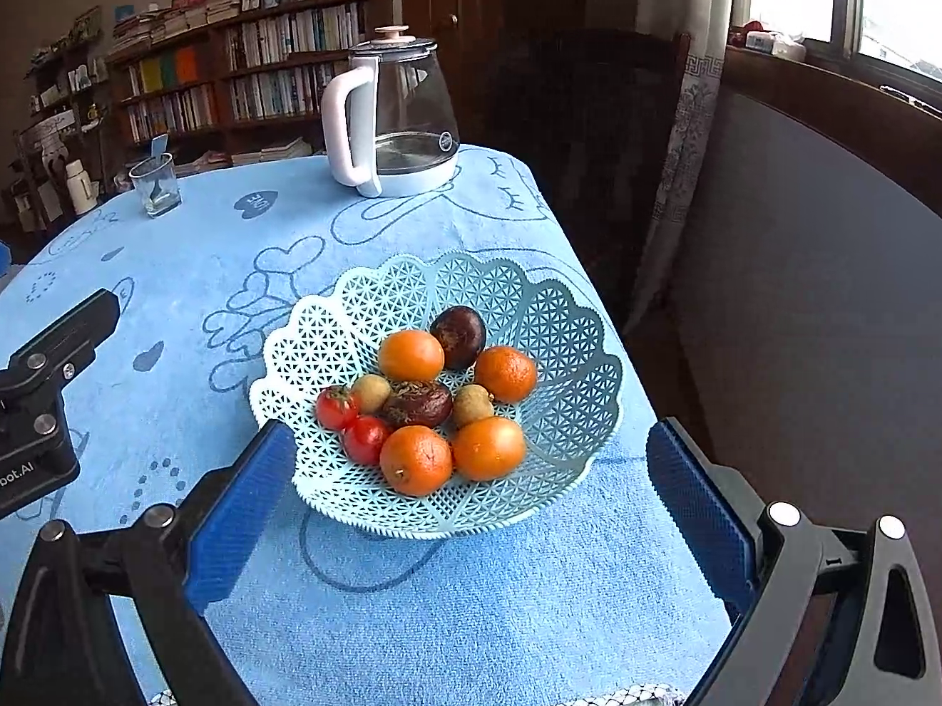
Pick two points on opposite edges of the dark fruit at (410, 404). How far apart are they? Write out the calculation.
True size ≈ 4.0 cm
Edge pixels: (384, 405), (452, 403)
Apparent size = √((452 - 384)² + (405 - 403)²) = 68 px
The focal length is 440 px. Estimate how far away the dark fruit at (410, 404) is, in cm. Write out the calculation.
Distance from the camera = focal length × true size / apparent size = 440 × 4.0 / 68 = 25.9 cm
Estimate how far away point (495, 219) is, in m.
0.458
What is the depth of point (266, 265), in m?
0.402
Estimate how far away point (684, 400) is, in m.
1.048
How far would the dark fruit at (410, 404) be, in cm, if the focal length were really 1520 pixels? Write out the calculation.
Distance from the camera = focal length × true size / apparent size = 1520 × 4.0 / 68 = 89.4 cm
